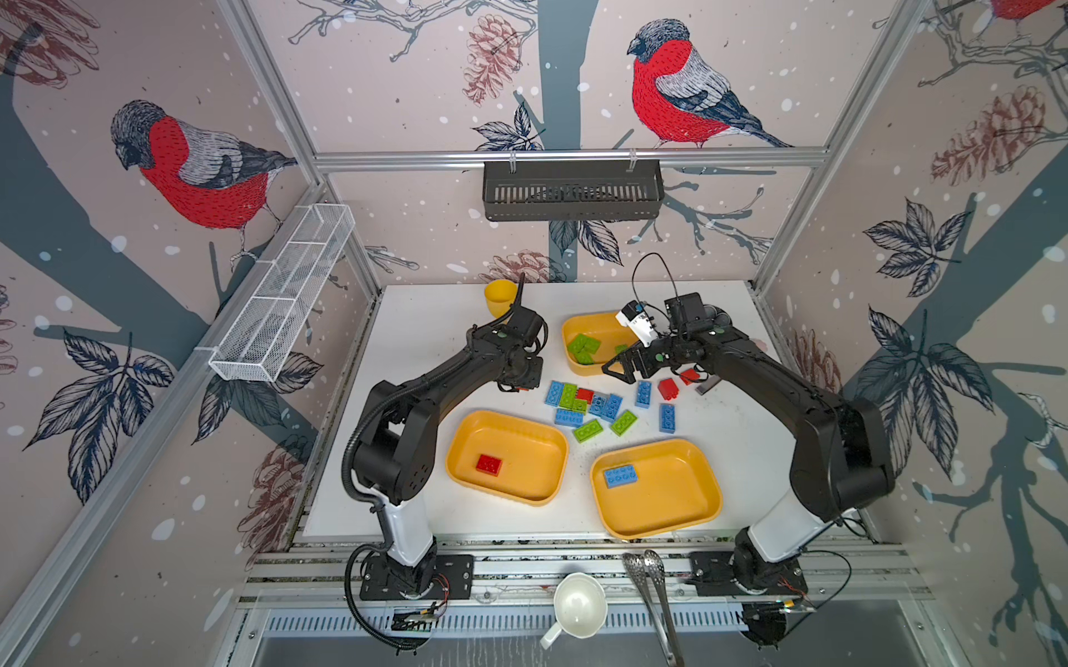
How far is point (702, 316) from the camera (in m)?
0.724
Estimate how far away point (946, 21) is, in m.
0.689
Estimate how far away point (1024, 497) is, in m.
0.565
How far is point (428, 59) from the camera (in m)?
0.835
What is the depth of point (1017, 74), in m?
0.570
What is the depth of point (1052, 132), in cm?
52.8
